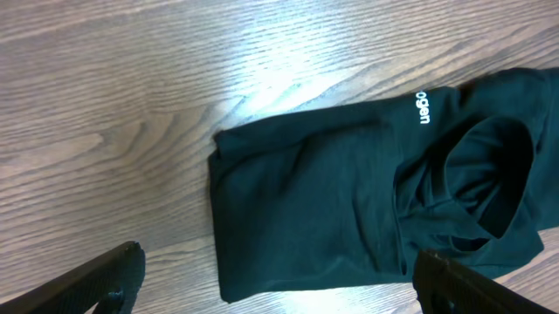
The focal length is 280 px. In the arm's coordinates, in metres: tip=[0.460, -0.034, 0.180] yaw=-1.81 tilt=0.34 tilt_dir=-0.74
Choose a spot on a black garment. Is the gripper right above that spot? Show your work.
Black garment: at (355, 184)
Where the gripper would land: (250, 171)
Error right in the picture ≈ 0.092 m
Error up in the picture ≈ -0.014 m
Picture right, in the arm's axes = (cos(yaw), sin(yaw)) = (cos(-1.81), sin(-1.81)) = (-0.237, -0.972)
Picture up, in the arm's axes = (-sin(yaw), cos(yaw)) = (0.972, -0.237)
Move = error right · picture right + error up · picture up = 0.092 · (-0.237, -0.972) + (-0.014) · (0.972, -0.237) = (-0.035, -0.086) m
Target = tip + move = (0.460, -0.034) + (-0.035, -0.086) = (0.425, -0.120) m
Distance to move = √((-0.035)² + (-0.086)²) = 0.093 m
Lined up (within 0.02 m)? 0.093 ≥ 0.02, so no
